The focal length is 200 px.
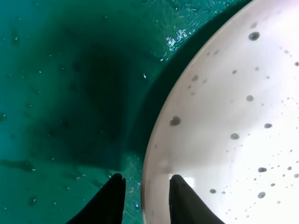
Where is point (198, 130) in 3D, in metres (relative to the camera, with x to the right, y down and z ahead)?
(0.024, 0.009, 0.099)

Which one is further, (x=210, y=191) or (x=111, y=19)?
(x=210, y=191)

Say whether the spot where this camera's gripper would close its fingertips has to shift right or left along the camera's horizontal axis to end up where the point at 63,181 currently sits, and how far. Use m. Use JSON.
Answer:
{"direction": "left", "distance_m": 0.044}

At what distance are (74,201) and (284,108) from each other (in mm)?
120

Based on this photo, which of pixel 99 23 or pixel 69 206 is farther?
pixel 69 206

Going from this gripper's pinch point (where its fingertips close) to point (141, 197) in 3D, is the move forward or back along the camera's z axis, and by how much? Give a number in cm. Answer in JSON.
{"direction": "forward", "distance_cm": 1.9}

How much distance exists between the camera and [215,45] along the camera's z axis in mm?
90

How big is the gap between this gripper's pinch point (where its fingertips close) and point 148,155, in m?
0.014

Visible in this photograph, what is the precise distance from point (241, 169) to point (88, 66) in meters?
0.093

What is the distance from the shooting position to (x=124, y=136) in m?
0.102

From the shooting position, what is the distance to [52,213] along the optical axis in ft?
0.364

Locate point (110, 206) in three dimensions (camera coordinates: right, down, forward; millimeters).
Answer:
(-13, 31, 66)

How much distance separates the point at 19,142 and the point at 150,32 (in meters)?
0.083

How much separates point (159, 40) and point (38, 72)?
56 millimetres

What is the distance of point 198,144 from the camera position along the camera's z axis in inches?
3.97

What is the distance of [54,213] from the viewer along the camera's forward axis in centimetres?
11.1

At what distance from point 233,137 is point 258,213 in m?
0.051

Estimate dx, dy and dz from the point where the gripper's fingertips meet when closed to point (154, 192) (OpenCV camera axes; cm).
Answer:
(0.4, 0.8, 1.1)

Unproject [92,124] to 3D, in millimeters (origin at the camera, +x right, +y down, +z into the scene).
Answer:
(-28, 6, 99)

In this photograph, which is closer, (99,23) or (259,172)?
(99,23)

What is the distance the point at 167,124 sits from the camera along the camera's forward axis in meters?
0.098

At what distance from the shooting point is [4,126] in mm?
96

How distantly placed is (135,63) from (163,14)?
0.025 meters

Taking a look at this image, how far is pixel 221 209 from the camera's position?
11.2cm

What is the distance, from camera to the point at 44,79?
0.300ft
